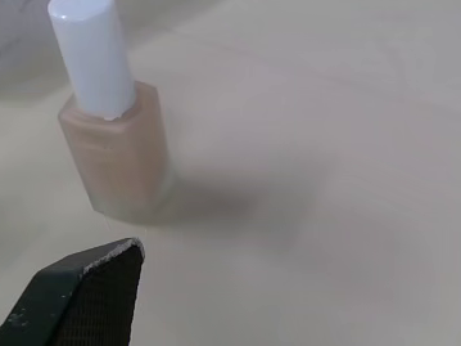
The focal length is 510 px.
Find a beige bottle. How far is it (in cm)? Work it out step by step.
Location: (109, 120)
Edge pixels: (61, 114), (157, 96)
Apparent span = √((157 − 61)² + (114 − 96)²) = 98 px
Real span ≈ 4.0 cm
Distance = focal length × real span ÷ apparent span = 510 × 4.0 ÷ 98 = 20.8 cm
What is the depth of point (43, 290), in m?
0.069
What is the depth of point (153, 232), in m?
0.244
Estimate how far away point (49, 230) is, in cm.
24.4
